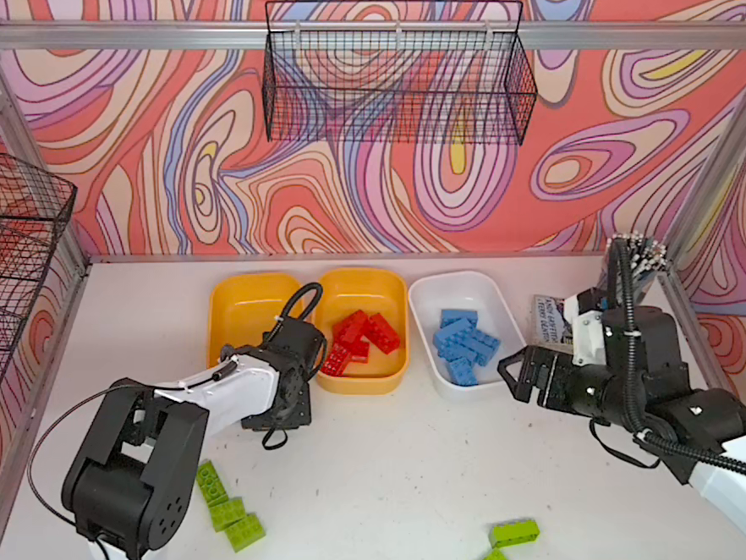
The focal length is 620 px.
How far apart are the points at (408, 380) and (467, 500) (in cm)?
22.0
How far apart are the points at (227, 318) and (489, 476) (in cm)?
53.6
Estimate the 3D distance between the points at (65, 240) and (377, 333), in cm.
64.6
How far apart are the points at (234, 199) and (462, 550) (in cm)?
74.1
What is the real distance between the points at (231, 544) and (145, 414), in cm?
36.6
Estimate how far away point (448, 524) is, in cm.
89.6
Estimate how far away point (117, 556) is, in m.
0.543
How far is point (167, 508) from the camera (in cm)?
52.8
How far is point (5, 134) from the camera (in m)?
1.030
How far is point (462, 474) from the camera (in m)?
0.944
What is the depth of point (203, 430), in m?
0.547
